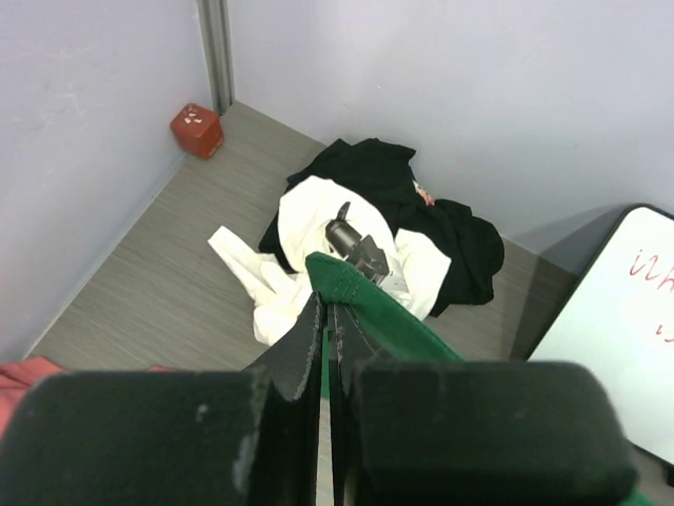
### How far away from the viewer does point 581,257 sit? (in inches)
26.2 in.

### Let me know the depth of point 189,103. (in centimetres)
63.9 cm.

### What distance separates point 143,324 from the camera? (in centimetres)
56.2 cm.

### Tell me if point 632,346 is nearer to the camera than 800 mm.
Yep.

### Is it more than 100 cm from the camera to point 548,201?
Nope.

